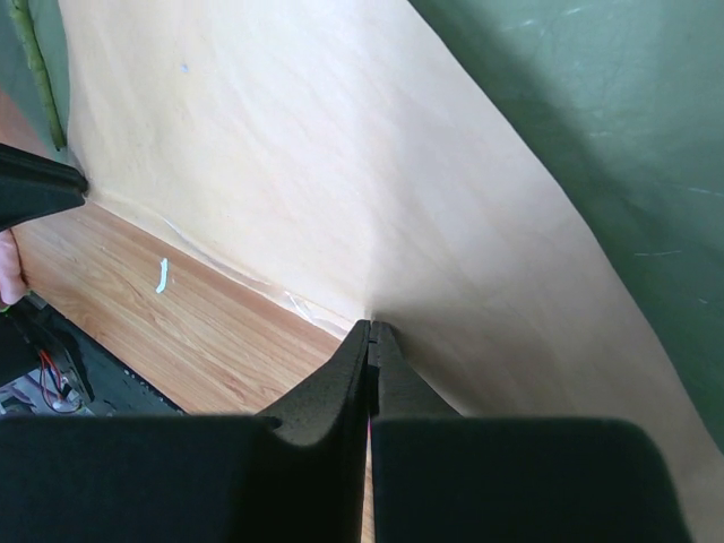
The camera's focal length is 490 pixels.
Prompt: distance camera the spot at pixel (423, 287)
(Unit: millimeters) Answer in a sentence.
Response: In this image, the depth of the spot at pixel (423, 287) is roughly 130 mm.

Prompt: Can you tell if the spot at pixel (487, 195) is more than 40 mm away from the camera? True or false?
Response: True

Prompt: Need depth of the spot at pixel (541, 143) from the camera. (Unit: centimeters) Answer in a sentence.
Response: The distance from the camera to the spot at pixel (541, 143) is 9 cm.

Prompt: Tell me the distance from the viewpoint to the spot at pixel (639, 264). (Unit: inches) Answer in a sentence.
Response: The spot at pixel (639, 264) has a depth from the camera of 4 in.

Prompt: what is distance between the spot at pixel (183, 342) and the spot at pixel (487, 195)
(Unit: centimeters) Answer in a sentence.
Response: A string stretched from the spot at pixel (183, 342) to the spot at pixel (487, 195) would measure 21 cm.

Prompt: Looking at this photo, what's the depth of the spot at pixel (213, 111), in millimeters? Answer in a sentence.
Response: The distance from the camera to the spot at pixel (213, 111) is 156 mm.

